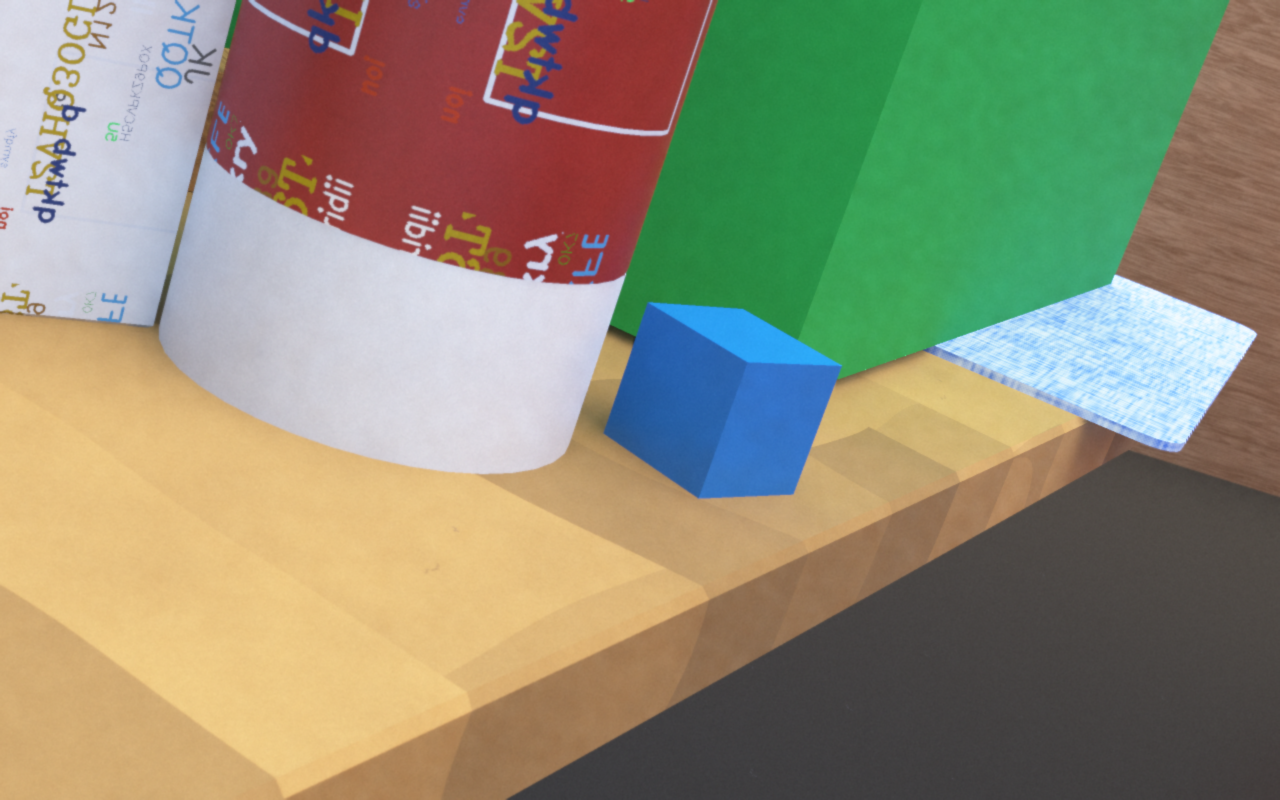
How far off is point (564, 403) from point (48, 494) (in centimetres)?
11.1

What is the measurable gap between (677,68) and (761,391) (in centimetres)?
7.1

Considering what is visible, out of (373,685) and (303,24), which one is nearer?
(373,685)

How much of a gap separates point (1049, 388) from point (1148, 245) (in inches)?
146.75

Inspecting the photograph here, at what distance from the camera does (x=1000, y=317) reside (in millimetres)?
639

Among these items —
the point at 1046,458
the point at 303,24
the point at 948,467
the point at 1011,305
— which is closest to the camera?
the point at 303,24

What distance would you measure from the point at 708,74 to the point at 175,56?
0.492 ft

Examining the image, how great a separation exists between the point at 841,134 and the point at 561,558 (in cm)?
15.9

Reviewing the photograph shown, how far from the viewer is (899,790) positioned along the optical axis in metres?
2.235

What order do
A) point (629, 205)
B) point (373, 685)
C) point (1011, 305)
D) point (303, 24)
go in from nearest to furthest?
point (373, 685) → point (303, 24) → point (629, 205) → point (1011, 305)

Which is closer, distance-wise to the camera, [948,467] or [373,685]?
[373,685]

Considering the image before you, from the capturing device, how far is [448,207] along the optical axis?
1.064 feet

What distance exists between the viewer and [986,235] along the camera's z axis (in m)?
0.571

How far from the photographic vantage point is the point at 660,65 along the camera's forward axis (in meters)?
0.335

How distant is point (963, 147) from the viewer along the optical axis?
1.659ft

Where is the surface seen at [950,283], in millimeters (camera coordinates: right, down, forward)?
(95, -36, 557)

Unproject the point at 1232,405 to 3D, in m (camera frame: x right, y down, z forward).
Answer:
(1.393, 0.013, 4.256)

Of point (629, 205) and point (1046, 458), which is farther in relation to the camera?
point (1046, 458)

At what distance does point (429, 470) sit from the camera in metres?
0.342

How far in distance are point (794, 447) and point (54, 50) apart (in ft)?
0.557

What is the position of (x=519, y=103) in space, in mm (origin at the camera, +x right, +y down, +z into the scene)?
(-21, -52, 320)

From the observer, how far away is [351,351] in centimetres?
33.2

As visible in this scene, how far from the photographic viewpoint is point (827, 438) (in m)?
0.448
